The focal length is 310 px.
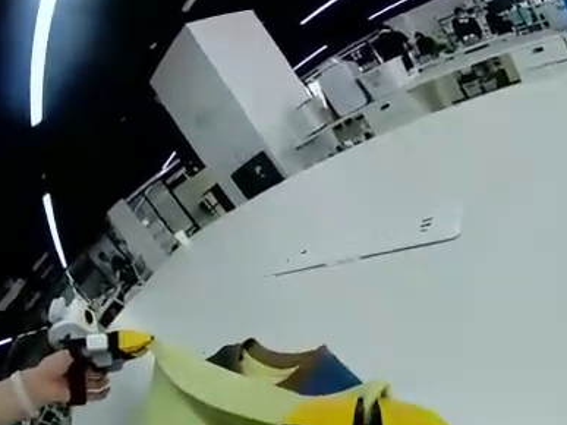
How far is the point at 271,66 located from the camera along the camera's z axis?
9.796 ft

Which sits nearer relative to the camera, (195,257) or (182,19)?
(195,257)

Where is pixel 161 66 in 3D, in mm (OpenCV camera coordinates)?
(-1421, -1598, 2962)

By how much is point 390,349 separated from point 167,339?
502 millimetres

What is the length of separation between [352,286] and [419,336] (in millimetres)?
118

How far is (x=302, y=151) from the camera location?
2930mm

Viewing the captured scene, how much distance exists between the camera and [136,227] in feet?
19.658

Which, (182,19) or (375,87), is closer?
(375,87)

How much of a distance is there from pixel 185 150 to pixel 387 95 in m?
2.441

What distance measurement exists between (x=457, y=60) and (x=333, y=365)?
105.05 inches

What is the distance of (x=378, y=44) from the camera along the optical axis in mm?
3477

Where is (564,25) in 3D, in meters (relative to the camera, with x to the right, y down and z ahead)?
(1.829, -1.493, 1.210)

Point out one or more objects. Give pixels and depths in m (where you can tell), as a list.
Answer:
- flat pale strip (369,245): 0.354 m
- garment (220,419)

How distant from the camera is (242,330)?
1.258 ft

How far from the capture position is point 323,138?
3090mm

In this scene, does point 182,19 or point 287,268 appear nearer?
point 287,268

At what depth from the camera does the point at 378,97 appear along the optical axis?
2072 millimetres

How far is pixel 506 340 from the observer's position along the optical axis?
0.454 ft
